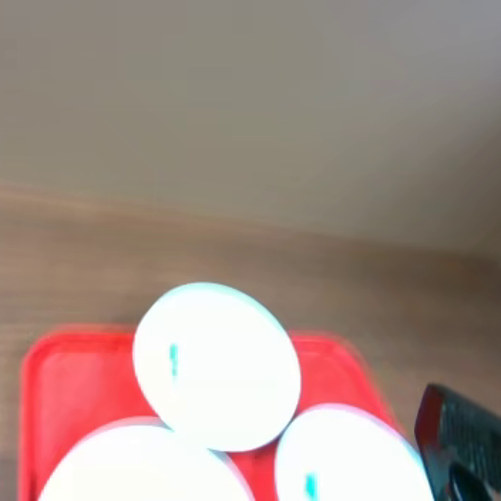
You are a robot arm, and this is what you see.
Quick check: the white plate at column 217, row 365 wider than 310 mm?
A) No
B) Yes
A
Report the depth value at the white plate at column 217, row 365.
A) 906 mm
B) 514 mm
B
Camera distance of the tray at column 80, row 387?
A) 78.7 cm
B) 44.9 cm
B
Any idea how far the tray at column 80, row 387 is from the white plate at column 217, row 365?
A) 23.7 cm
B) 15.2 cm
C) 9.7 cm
B
